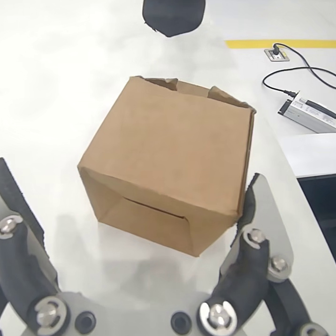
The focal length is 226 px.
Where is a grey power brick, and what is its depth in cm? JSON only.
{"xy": [311, 114], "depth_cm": 96.6}
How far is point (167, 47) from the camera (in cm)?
32.2
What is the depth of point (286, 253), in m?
0.08
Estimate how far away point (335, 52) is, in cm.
134.9
